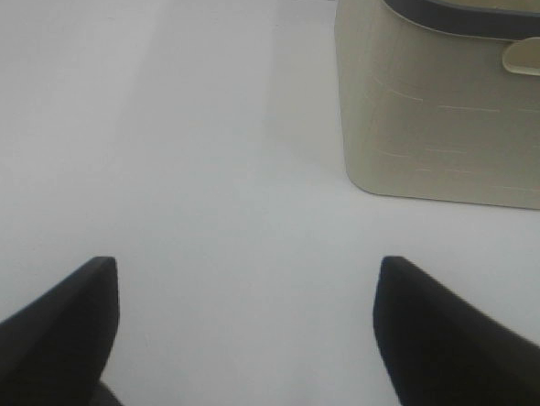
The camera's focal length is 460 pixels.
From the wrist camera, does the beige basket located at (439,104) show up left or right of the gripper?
From what I can see, right.
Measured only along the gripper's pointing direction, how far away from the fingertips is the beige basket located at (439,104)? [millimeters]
About 229 millimetres.
